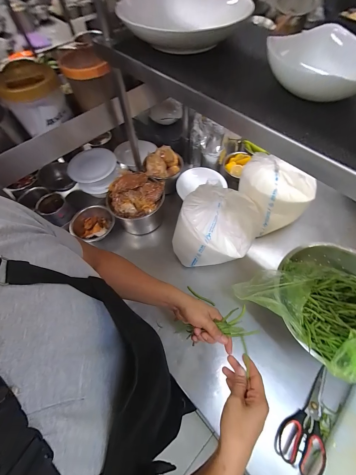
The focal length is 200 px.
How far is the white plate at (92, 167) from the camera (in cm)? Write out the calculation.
Endpoints: (67, 172), (116, 159)
True span ≈ 21.0 cm
Apparent span = √((116 - 67)² + (172 - 159)²) = 51 px
Depth = focal length · true span / apparent span = 200 · 21.0 / 51 = 82.4 cm
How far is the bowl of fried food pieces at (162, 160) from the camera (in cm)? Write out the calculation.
Endpoints: (144, 162), (182, 162)
True span ≈ 14.6 cm
Apparent span = 182 - 144 = 38 px
Depth = focal length · true span / apparent span = 200 · 14.6 / 38 = 76.8 cm
